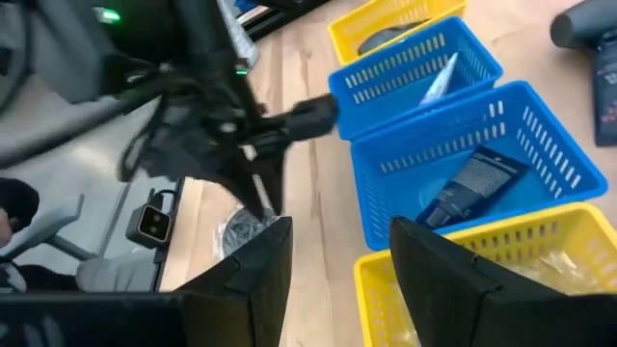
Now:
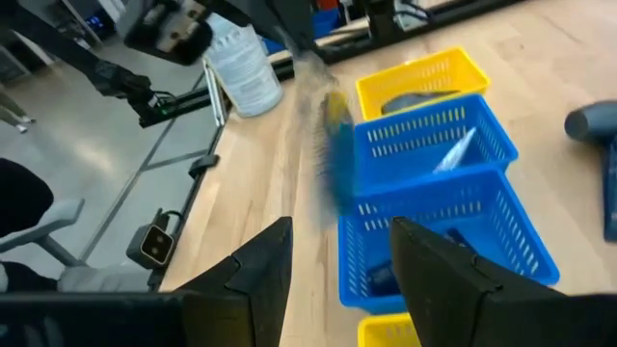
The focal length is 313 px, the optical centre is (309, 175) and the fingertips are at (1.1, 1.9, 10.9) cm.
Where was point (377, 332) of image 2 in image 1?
[373, 268]
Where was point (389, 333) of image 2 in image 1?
[385, 267]
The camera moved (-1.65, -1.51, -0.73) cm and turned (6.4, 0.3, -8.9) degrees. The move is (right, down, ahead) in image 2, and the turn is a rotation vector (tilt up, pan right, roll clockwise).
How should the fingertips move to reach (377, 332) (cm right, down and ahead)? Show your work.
Same point in image 1: (373, 268)
Lens distortion: small
Corrected for the turn = (373, 268) rotated by (-6.4, -0.3, 8.9) degrees = (355, 316)
Disparity in x = 355 − 377 = -22 px
Pixels from centre = 355 − 309 = 46 px
Depth = (focal length × move right − pixels from centre × move ahead) ÷ disparity = (313 × (-1.65) − 46 × (-0.73)) ÷ (-22) = (-516.45 − (-33.58)) ÷ (-22) = -482.87 ÷ (-22) = 21.9 cm
Right of the camera = (x − centre x) × depth ÷ focal length = (377 − 309) × 21.9 ÷ 313 = 4.8 cm
Down from the camera = (y − centre y) × depth ÷ focal length = (332 − 175) × 21.9 ÷ 313 = 11.0 cm
From the fingertips = (right, down, depth) − fingertips = (4.8, 11.0, 21.9) − (1.1, 1.9, 10.9) = (3.7, 9.1, 11.0) cm
Between the fingers? no
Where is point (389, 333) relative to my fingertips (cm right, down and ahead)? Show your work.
Same point in image 1: (385, 267)
Lens distortion: small
Corrected for the turn = (385, 267) rotated by (-6.4, -0.3, 8.9) degrees = (368, 317)
Disparity in x = 368 − 389 = -21 px
Pixels from centre = 368 − 309 = 59 px
Depth = (focal length × move right − pixels from centre × move ahead) ÷ disparity = (313 × (-1.65) − 59 × (-0.73)) ÷ (-21) = (-516.45 − (-43.07)) ÷ (-21) = -473.38 ÷ (-21) = 22.5 cm
Right of the camera ≈ 5.8 cm
Down from the camera ≈ 11.5 cm
From the fingertips = (right, down, depth) − fingertips = (5.8, 11.5, 22.5) − (1.1, 1.9, 10.9) = (4.7, 9.6, 11.6) cm
Between the fingers? no
